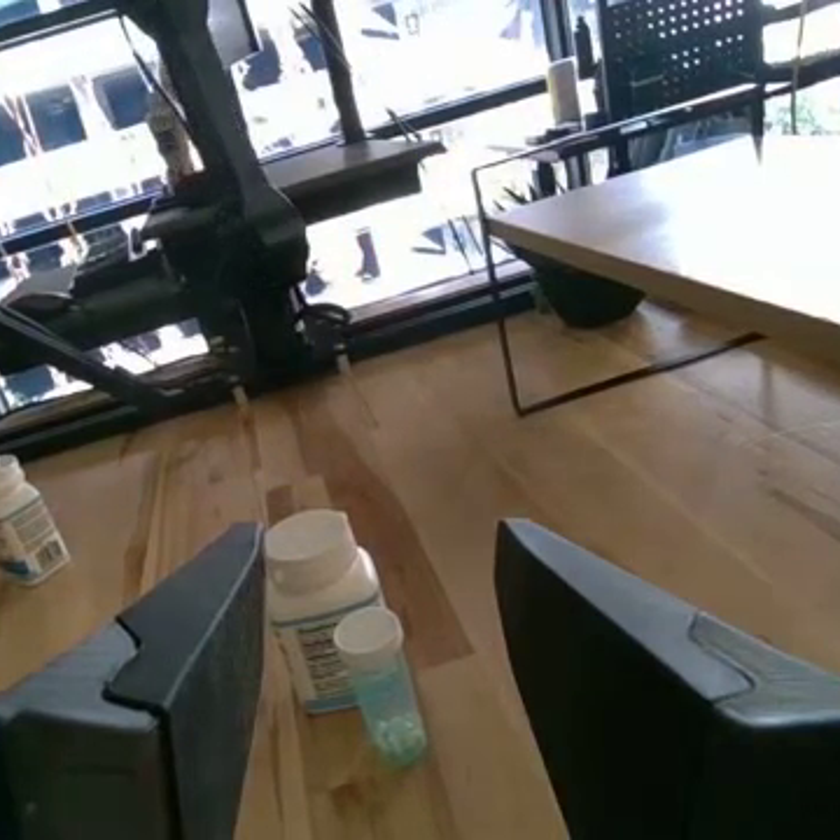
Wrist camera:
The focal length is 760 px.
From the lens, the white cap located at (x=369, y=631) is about 11.5 inches away.
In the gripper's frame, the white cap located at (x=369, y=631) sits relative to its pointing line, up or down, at 4.8 inches down.
